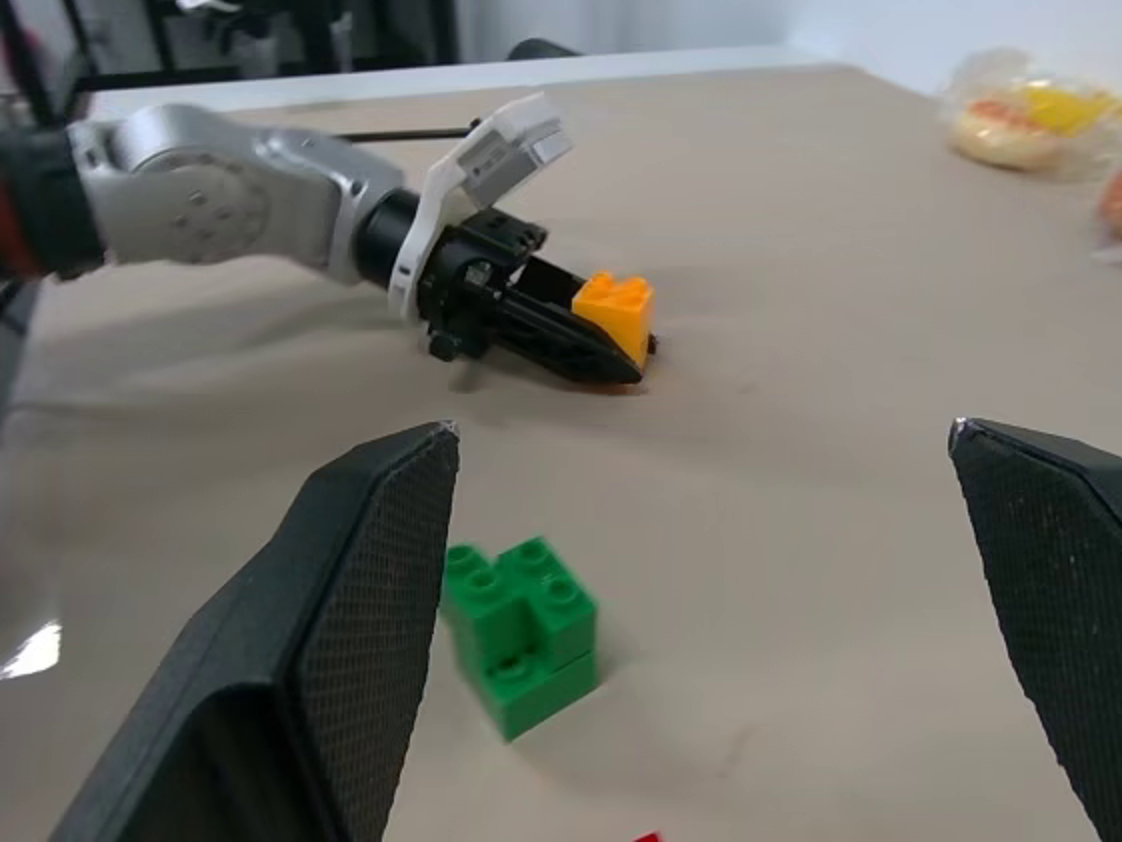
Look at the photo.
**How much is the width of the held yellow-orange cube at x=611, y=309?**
roughly 3.6 centimetres

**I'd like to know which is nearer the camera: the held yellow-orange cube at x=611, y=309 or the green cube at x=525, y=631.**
the green cube

